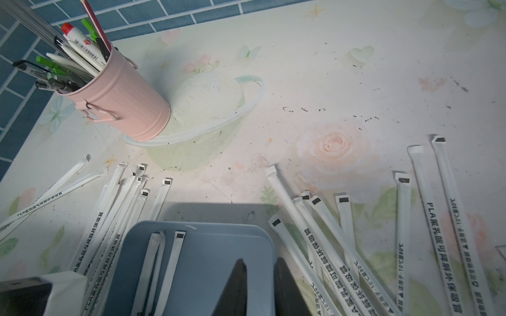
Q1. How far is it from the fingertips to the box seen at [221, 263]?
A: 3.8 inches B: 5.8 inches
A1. B

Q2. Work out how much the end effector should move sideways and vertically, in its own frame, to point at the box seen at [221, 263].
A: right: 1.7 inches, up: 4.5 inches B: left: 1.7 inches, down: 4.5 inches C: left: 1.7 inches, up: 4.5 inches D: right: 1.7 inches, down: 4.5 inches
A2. B

